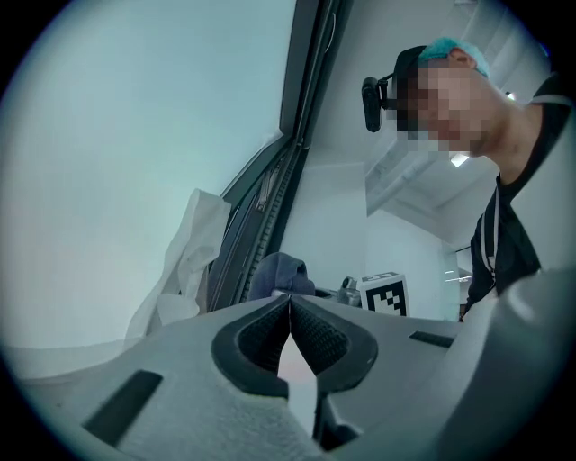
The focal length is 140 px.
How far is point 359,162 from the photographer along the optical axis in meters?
0.532

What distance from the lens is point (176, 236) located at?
0.201 metres

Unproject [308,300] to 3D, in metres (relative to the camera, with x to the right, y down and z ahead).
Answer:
(0.015, 0.053, 0.094)

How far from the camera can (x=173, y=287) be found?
202mm

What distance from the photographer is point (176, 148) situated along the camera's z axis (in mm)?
150

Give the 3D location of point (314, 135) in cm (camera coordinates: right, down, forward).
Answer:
(11.2, -39.4, 49.8)

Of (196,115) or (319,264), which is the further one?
(319,264)

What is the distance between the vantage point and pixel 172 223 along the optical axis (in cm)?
19.3

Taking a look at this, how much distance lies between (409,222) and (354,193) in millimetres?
2302

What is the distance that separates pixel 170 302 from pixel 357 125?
751 mm

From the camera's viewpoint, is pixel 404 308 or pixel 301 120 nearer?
pixel 404 308

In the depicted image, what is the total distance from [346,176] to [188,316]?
619 millimetres

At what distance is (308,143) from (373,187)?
745 mm

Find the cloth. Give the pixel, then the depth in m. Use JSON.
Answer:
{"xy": [279, 275], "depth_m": 0.202}

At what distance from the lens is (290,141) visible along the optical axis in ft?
1.410

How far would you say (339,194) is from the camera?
1.457ft

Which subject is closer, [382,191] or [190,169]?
[190,169]

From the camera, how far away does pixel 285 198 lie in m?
0.371
